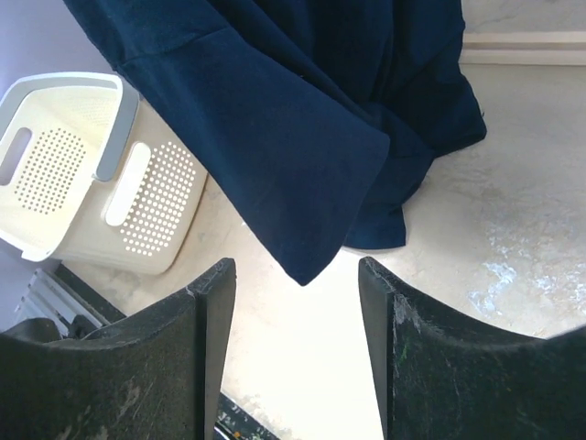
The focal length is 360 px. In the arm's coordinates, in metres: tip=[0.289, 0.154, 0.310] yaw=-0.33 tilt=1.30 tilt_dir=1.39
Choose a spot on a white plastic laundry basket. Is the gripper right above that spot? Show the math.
White plastic laundry basket: at (104, 187)
Spot straight below the gripper: (421, 325)
Error right in the picture ≈ -0.333 m
Error up in the picture ≈ 0.166 m
Picture right, in the arm's axes = (cos(yaw), sin(yaw)) = (cos(-0.33), sin(-0.33)) = (0.946, -0.324)
Picture up, in the arm's axes = (-sin(yaw), cos(yaw)) = (0.324, 0.946)
Move = error right × picture right + error up × picture up = -0.333 × (0.946, -0.324) + 0.166 × (0.324, 0.946) = (-0.261, 0.265) m
Target = tip + move = (0.289, 0.154) + (-0.261, 0.265) = (0.028, 0.419) m
Length of the move = √((-0.261)² + 0.265²) = 0.372 m
Lined up (within 0.02 m)? 0.372 ≥ 0.02, so no
